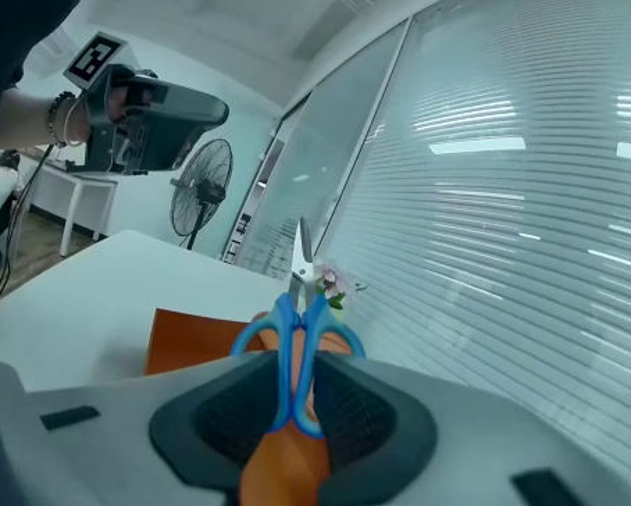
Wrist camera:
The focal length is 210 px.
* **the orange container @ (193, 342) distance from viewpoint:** 0.23 m
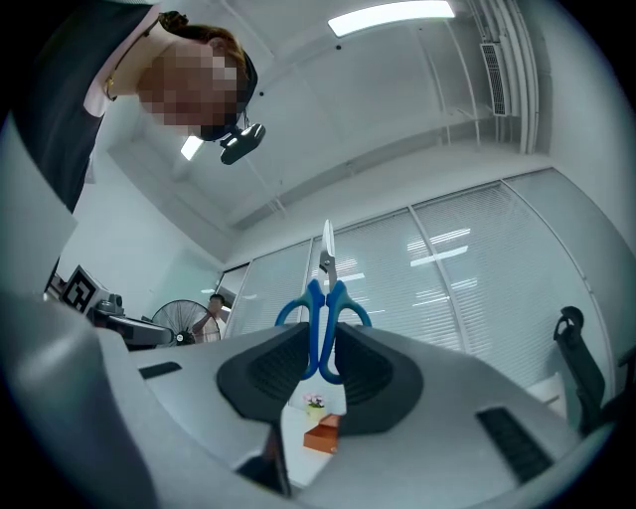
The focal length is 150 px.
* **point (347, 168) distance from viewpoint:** 2.17 m
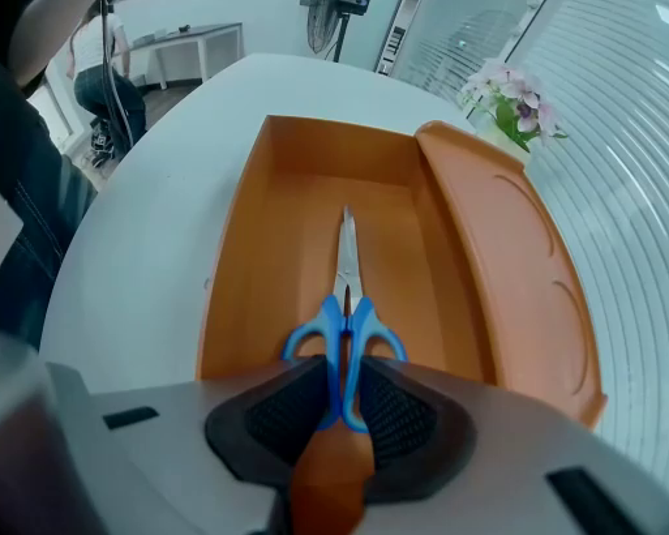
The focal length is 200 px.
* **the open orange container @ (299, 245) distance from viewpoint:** 0.15 m
